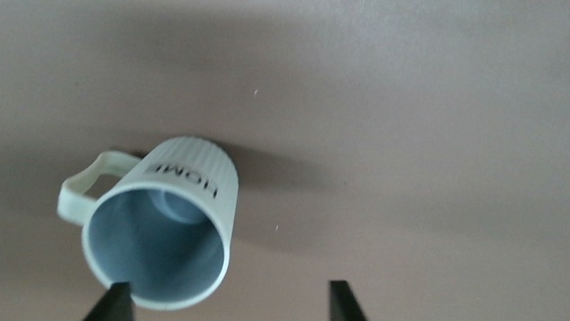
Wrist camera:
the cup z distance from camera: 300mm
L/R offset to the cup: left: 70mm
